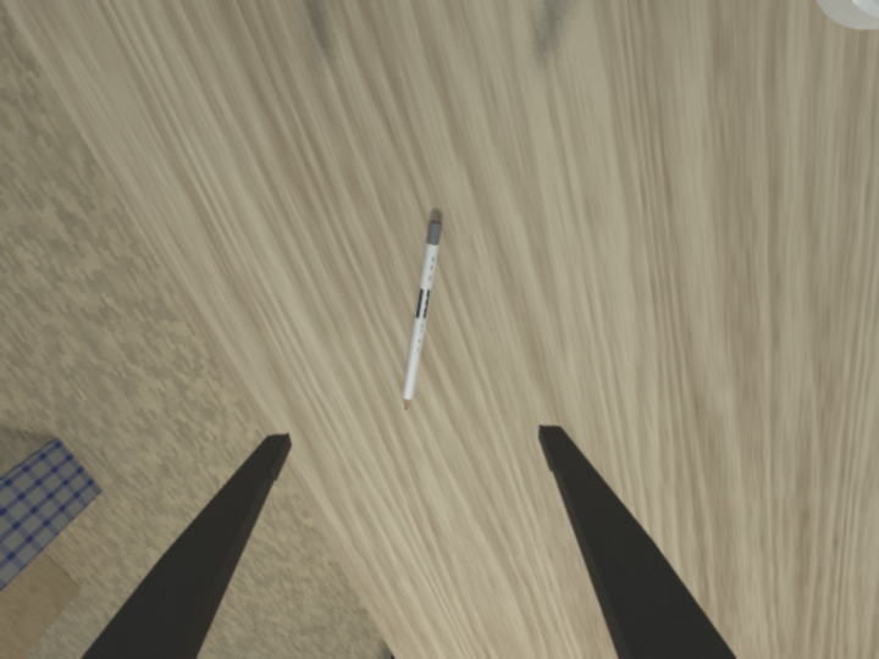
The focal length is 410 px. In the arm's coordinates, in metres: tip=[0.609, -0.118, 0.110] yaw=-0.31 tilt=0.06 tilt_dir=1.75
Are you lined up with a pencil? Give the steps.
Pencil: at (421, 309)
Spot straight below the gripper: (426, 315)
Error right in the picture ~ -0.003 m
Error up in the picture ~ 0.006 m
Picture right, in the arm's axes = (cos(yaw), sin(yaw)) = (cos(-0.31), sin(-0.31)) = (0.952, -0.305)
Picture up, in the arm's axes = (-sin(yaw), cos(yaw)) = (0.305, 0.952)
Move = error right * picture right + error up * picture up = -0.003 * (0.952, -0.305) + 0.006 * (0.305, 0.952) = (-0.001, 0.007) m
New position = tip + move = (0.609, -0.118) + (-0.001, 0.007) = (0.608, -0.111) m
Distance to move = sqrt((-0.001)**2 + 0.007**2) = 0.007 m
Lined up (within 0.02 m)? 0.007 < 0.02, so yes
